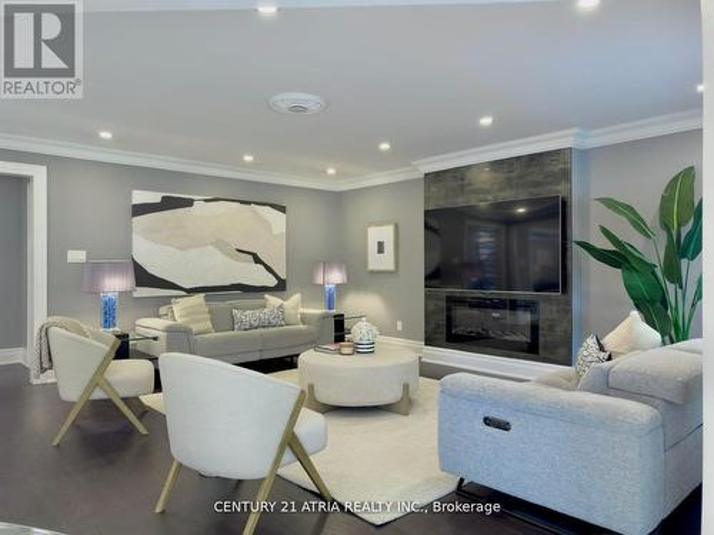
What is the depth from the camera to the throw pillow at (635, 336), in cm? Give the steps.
Edge pixels: (612, 358), (647, 324)
Actual size across the line of sight ≈ 29.5 cm
Size in the image = √((647 - 612)² + (358 - 324)²) = 49 px
Focal length ≈ 480 px
Depth = focal length · actual size / size in the image = 480 · 29.5 / 49 = 289.0 cm
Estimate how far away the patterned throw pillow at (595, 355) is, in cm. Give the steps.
Edge pixels: (576, 373), (610, 352)
Actual size across the line of sight ≈ 24.0 cm
Size in the image = √((610 - 576)² + (373 - 352)²) = 40 px
Depth = focal length · actual size / size in the image = 480 · 24.0 / 40 = 288.0 cm
